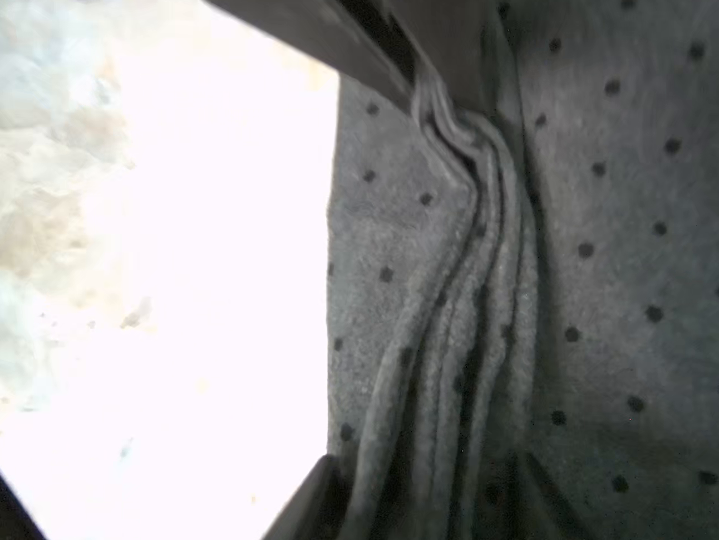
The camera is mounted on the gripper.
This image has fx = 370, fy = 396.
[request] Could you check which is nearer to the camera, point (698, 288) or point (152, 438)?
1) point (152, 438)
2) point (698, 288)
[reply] 2)
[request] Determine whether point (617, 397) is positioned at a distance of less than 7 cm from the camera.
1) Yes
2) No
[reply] 2)
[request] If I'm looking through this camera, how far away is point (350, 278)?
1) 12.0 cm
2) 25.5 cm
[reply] 1)
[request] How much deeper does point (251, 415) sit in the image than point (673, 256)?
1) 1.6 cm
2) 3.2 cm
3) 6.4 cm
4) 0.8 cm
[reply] 3)
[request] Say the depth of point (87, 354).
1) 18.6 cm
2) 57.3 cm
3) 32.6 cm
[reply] 1)
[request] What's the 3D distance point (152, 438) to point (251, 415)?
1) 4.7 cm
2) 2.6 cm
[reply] 1)
